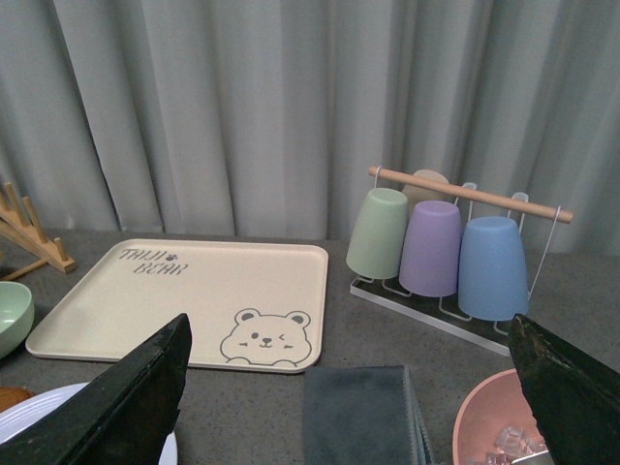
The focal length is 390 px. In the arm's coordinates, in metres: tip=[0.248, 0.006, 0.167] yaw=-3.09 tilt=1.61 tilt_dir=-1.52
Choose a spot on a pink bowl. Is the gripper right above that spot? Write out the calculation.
Pink bowl: at (500, 426)
Where the gripper would land: below the image
Offset right in the image ≈ 0.156 m
Offset up in the image ≈ 0.148 m
Image right, in the arm's axes = (cos(yaw), sin(yaw)) = (cos(-3.09), sin(-3.09)) = (-0.999, -0.052)
Image up, in the arm's axes = (-sin(yaw), cos(yaw)) = (0.052, -0.999)
Move = offset right × image right + offset up × image up = 0.156 × (-0.999, -0.052) + 0.148 × (0.052, -0.999) = (-0.148, -0.156) m
Goal = tip + move = (0.248, 0.006) + (-0.148, -0.156) = (0.100, -0.150) m
Distance to move = √((-0.148)² + (-0.156)²) = 0.215 m
Lined up (within 0.02 m)? 0.215 ≥ 0.02, so no
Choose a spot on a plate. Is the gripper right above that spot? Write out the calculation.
Plate: at (28, 412)
Where the gripper would land: below the image
Offset right in the image ≈ -0.295 m
Offset up in the image ≈ 0.174 m
Image right, in the arm's axes = (cos(yaw), sin(yaw)) = (cos(-3.09), sin(-3.09)) = (-0.999, -0.052)
Image up, in the arm's axes = (-sin(yaw), cos(yaw)) = (0.052, -0.999)
Move = offset right × image right + offset up × image up = -0.295 × (-0.999, -0.052) + 0.174 × (0.052, -0.999) = (0.304, -0.158) m
Goal = tip + move = (0.248, 0.006) + (0.304, -0.158) = (0.552, -0.152) m
Distance to move = √(0.304² + (-0.158)²) = 0.343 m
Lined up (within 0.02 m)? 0.343 ≥ 0.02, so no
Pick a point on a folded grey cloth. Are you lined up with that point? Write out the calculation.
Folded grey cloth: at (353, 416)
Where the gripper would land: below the image
Offset right in the image ≈ 0.027 m
Offset up in the image ≈ 0.186 m
Image right, in the arm's axes = (cos(yaw), sin(yaw)) = (cos(-3.09), sin(-3.09)) = (-0.999, -0.052)
Image up, in the arm's axes = (-sin(yaw), cos(yaw)) = (0.052, -0.999)
Move = offset right × image right + offset up × image up = 0.027 × (-0.999, -0.052) + 0.186 × (0.052, -0.999) = (-0.017, -0.187) m
Goal = tip + move = (0.248, 0.006) + (-0.017, -0.187) = (0.231, -0.181) m
Distance to move = √((-0.017)² + (-0.187)²) = 0.188 m
Lined up (within 0.02 m)? 0.188 ≥ 0.02, so no
